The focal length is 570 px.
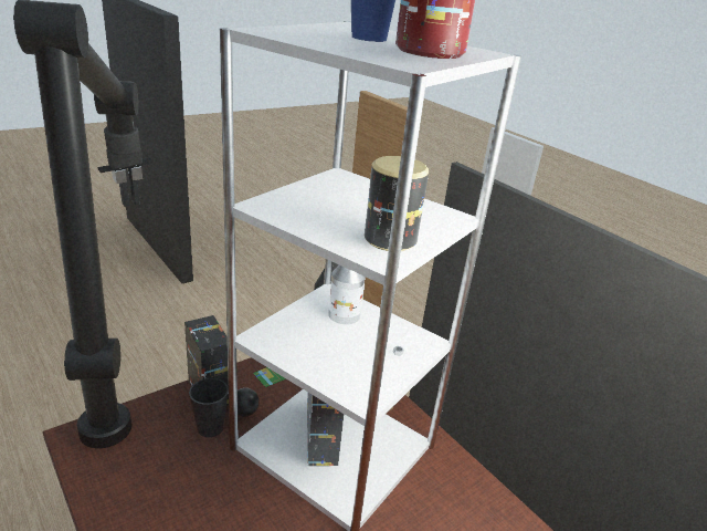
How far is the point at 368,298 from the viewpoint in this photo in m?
2.772

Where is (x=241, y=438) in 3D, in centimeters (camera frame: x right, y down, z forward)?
(-21.2, 32.7, 108.2)

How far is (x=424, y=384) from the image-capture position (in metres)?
1.744

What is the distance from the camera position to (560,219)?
1.216 m

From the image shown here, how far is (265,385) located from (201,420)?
0.628 ft

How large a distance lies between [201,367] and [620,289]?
2.769ft

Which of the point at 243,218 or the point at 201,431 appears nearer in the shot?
the point at 243,218

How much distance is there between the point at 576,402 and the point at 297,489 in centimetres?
68.2

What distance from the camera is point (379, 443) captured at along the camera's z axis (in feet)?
3.611

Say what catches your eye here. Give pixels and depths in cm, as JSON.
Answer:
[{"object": "ball", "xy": [246, 402], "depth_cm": 111.9}, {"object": "can", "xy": [386, 198], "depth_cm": 71.8}, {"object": "box", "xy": [206, 350], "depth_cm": 107.6}, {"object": "cup", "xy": [209, 412], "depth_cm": 105.3}]

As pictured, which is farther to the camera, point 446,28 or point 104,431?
point 104,431

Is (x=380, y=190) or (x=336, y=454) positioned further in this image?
(x=336, y=454)

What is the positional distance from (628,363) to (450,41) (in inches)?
32.29

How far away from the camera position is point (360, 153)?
100.57 inches

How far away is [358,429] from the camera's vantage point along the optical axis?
3.695 feet

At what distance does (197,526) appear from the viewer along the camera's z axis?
933 mm

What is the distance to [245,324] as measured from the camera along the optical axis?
104.92 inches

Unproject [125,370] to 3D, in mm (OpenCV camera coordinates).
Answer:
(-924, 423, 2329)
